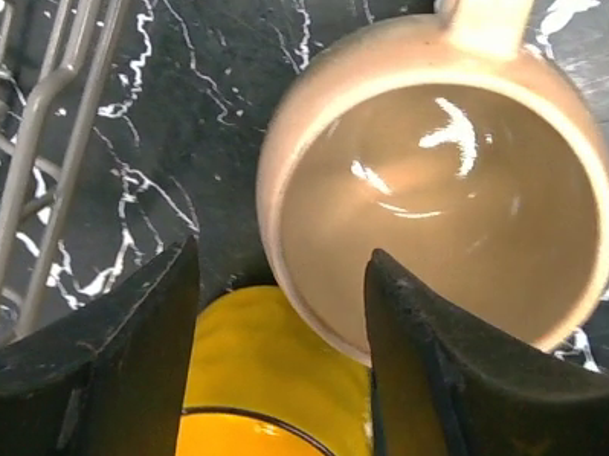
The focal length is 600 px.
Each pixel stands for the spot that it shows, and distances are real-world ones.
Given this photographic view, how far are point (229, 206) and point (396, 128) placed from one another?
82 mm

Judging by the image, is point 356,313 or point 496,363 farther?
point 356,313

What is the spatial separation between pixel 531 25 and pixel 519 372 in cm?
16.8

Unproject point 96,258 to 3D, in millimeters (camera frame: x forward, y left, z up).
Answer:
(270, 94, -14)

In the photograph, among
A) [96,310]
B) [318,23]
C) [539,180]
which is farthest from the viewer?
[318,23]

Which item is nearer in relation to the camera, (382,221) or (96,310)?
(96,310)

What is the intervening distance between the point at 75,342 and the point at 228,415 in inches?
4.26

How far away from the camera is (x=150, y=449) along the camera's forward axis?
0.104 m

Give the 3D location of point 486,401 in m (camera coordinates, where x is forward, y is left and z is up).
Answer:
(0.062, -0.018, -0.017)

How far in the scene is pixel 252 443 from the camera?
0.749 ft

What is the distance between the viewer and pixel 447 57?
0.450 feet

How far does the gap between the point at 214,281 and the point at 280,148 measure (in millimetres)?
129

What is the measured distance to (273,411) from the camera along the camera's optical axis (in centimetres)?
18.8

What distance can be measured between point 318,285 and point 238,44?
10.4 centimetres

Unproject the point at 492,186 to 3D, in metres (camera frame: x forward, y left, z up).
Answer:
(0.194, -0.060, 0.013)

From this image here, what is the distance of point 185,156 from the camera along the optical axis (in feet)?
0.800

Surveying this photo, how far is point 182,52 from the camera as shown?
0.226 metres

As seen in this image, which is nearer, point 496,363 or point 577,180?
point 496,363

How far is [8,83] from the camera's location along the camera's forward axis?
0.785 ft

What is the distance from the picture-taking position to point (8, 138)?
250mm

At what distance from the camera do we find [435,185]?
208mm

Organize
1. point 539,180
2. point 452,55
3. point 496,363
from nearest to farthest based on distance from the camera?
1. point 496,363
2. point 452,55
3. point 539,180

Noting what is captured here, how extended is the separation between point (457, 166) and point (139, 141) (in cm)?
12.7
